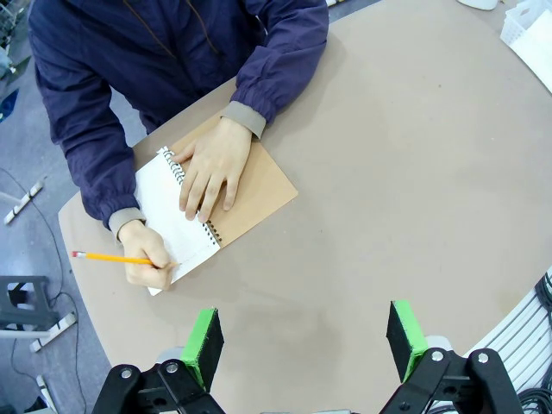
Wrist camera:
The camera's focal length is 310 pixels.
[INFO] the spiral notebook camera range: 18.6 inches.
